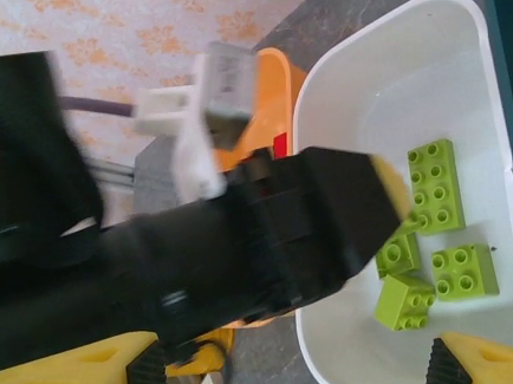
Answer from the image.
- Moving the white container at (409,83) the least distance sideways to touch a side border, which border, left or right, would it touch?
- Right.
- Which way should the camera pan to push the green brick at (463,269) further from the centre of the view, left or right?
- Left.
